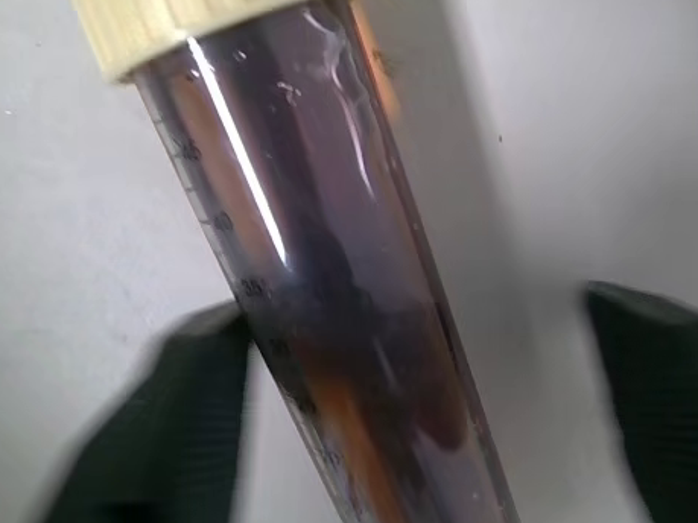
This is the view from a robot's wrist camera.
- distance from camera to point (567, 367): 10.0 cm
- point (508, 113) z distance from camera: 9.2 cm
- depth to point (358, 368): 8.1 cm
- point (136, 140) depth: 9.3 cm
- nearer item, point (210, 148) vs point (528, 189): Point (210, 148)
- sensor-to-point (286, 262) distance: 7.7 cm
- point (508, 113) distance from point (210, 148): 4.6 cm
